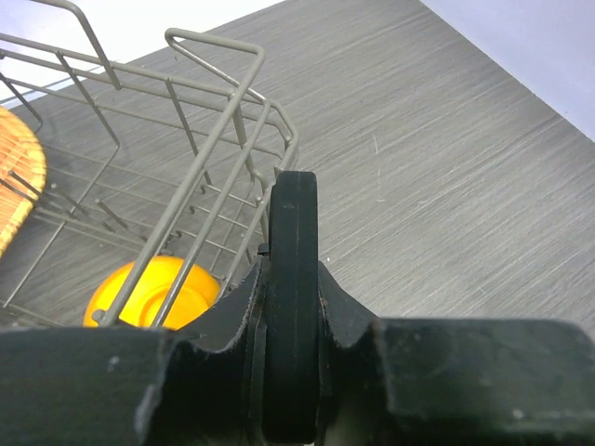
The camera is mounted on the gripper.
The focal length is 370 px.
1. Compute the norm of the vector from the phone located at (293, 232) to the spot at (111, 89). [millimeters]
504mm.
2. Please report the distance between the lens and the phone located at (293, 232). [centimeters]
10.7cm.
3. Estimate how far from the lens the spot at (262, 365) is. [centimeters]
8.6cm.
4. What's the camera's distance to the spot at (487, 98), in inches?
19.1in.
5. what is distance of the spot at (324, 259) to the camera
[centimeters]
38.6cm.
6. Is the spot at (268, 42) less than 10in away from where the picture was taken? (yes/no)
No.
